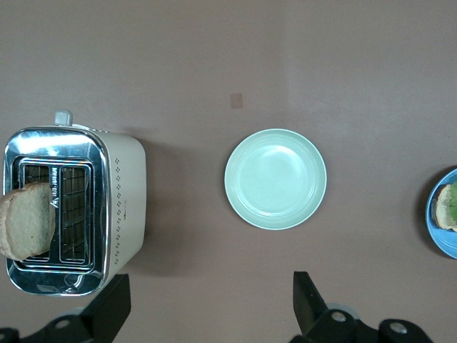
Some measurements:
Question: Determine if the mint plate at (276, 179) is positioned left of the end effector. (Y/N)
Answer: N.

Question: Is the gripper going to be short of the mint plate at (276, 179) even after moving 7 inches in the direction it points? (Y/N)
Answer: Y.

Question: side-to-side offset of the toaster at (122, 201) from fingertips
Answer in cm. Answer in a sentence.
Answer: To be in line with the toaster at (122, 201), the fingertips should slide 16.1 centimetres left.

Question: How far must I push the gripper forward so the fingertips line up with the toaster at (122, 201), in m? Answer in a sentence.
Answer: The remaining forward travel before the fingers are even with the toaster at (122, 201) is 0.272 metres.

